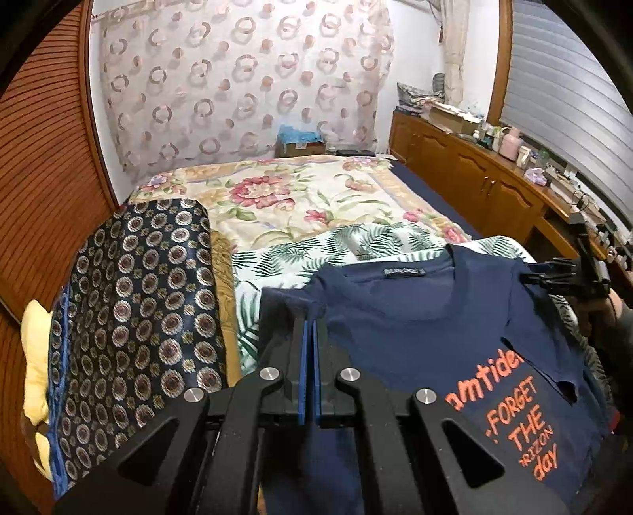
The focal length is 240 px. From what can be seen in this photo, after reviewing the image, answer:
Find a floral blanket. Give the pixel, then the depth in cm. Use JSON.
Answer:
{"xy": [297, 198], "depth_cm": 89.4}

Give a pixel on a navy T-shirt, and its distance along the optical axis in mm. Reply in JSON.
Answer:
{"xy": [415, 337], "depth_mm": 218}

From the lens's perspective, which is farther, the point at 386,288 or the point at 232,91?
the point at 232,91

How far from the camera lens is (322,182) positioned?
997mm

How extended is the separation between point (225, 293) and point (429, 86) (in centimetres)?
238.8

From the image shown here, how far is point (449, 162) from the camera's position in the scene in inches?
52.71

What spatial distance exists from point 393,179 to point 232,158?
1.192 m

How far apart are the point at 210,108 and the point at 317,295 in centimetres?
171.5

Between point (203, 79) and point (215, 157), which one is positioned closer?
point (203, 79)

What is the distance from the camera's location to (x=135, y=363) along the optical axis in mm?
113

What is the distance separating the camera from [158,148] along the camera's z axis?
136.9 cm

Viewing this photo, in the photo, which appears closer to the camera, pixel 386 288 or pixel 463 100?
pixel 386 288

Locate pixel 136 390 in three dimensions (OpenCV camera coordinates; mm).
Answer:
(-105, 73, 104)

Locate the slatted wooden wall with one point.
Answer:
[40, 158]

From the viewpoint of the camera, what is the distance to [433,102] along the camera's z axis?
1296 millimetres

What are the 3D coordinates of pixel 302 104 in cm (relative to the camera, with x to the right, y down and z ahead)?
(-6.8, -118.3, 149.5)

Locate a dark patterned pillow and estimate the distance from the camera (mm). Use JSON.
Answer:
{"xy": [139, 309], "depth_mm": 134}

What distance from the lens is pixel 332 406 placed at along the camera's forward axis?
64 mm

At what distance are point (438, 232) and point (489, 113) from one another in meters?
1.392

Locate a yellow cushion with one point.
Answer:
[34, 357]

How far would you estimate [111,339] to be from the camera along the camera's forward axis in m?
0.120

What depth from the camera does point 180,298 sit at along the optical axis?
14.4 centimetres
